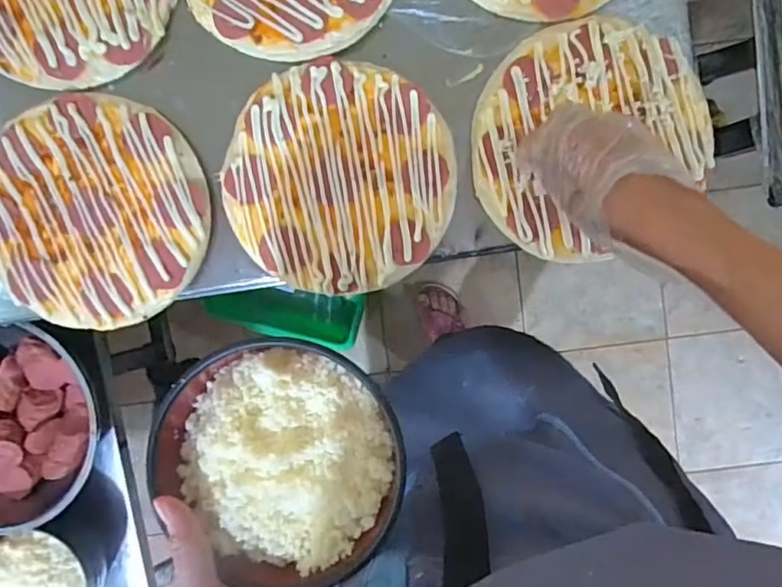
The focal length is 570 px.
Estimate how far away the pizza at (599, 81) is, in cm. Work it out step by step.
Edges: (588, 16), (588, 263)
Real size ≈ 21.1 cm
Apparent size = 263 - 16 = 247 px
Distance from the camera = focal length * real size / apparent size = 570 * 21.1 / 247 = 48.7 cm
